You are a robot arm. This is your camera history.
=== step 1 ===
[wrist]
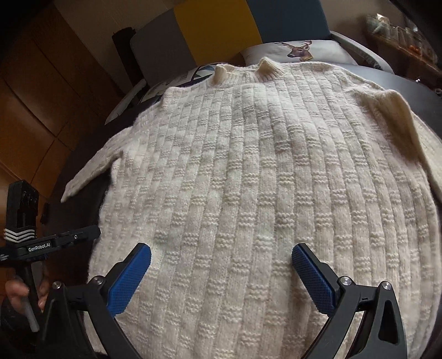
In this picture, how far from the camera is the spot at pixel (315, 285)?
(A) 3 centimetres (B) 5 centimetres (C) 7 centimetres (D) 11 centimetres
(C)

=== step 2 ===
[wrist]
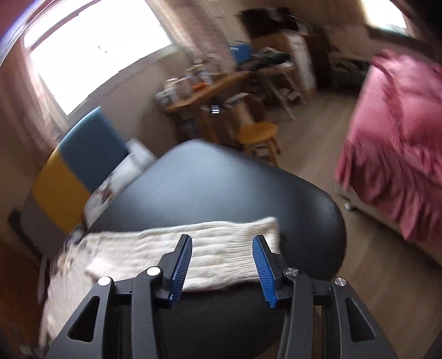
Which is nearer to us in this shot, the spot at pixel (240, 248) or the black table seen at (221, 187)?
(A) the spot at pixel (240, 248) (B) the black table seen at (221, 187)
(A)

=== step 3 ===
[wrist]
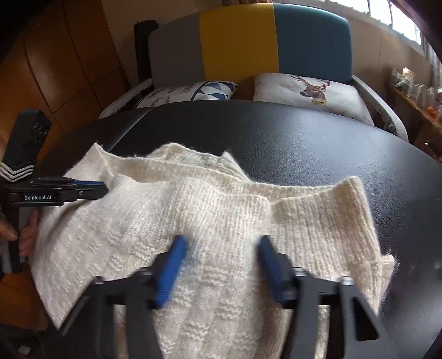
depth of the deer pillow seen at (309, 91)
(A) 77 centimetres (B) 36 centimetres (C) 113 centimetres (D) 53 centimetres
(D)

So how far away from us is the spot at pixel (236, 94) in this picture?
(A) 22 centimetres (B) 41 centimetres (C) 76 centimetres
(C)

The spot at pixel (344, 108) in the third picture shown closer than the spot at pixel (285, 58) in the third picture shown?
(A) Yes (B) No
(A)

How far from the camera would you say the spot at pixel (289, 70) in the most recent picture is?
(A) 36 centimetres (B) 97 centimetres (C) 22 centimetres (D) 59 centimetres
(D)

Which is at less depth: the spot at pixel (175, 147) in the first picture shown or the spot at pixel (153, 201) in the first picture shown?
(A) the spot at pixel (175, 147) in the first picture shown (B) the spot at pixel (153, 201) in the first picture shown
(B)

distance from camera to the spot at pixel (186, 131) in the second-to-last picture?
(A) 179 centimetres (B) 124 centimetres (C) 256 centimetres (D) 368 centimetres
(B)

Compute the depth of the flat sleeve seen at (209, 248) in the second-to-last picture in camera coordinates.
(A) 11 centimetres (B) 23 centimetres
(B)

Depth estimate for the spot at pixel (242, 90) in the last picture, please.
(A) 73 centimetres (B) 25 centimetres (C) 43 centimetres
(A)

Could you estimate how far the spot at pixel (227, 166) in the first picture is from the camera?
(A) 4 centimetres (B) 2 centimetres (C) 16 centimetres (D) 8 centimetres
(C)

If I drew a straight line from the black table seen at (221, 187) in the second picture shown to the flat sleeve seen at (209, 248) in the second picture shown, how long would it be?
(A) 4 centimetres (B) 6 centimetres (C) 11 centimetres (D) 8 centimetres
(C)

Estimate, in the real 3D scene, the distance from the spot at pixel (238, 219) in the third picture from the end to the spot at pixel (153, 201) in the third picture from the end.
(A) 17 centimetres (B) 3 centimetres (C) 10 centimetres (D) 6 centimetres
(C)

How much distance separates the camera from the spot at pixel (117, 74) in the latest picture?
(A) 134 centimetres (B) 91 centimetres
(B)

